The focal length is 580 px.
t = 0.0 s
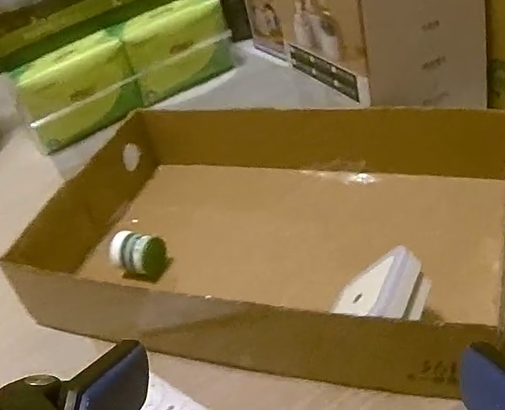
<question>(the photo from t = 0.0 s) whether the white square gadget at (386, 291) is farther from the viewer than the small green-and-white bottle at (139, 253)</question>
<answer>nope</answer>
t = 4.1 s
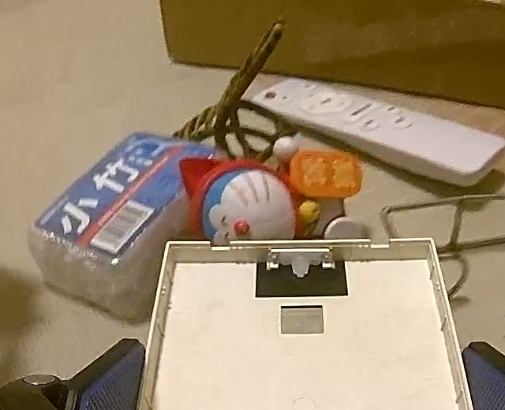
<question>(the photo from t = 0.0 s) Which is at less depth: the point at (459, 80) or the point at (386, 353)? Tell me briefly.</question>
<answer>Looks like the point at (386, 353).</answer>
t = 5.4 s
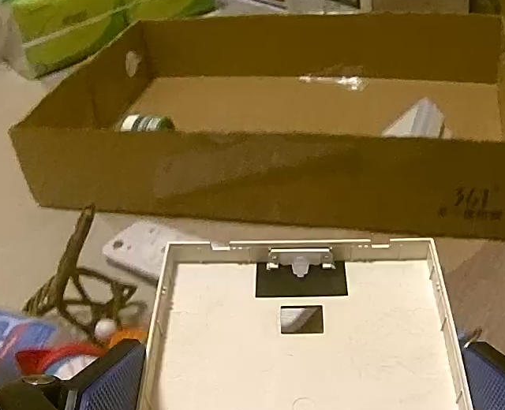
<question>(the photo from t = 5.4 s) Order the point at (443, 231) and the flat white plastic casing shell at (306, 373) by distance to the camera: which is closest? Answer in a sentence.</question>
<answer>The flat white plastic casing shell at (306, 373) is nearer.</answer>
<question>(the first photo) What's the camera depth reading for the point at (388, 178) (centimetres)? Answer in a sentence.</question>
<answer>That's 48cm.</answer>
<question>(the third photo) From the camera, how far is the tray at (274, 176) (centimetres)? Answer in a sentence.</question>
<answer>Its depth is about 34cm.</answer>
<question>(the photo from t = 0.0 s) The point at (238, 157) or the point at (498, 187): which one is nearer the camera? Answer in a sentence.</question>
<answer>The nearer one is the point at (498, 187).</answer>
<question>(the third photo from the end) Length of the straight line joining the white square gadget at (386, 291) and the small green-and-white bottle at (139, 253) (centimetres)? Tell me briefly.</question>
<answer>Close to 20cm.</answer>
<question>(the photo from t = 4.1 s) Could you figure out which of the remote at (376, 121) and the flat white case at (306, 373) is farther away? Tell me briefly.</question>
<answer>The remote, I'd say.</answer>
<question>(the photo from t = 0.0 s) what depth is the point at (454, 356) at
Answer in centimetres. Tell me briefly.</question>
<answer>Maybe 28cm.</answer>
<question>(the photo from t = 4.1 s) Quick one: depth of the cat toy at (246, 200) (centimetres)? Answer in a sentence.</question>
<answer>It's about 22cm away.</answer>
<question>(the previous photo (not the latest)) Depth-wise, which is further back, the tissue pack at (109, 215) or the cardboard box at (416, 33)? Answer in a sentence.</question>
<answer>That would be the cardboard box.</answer>
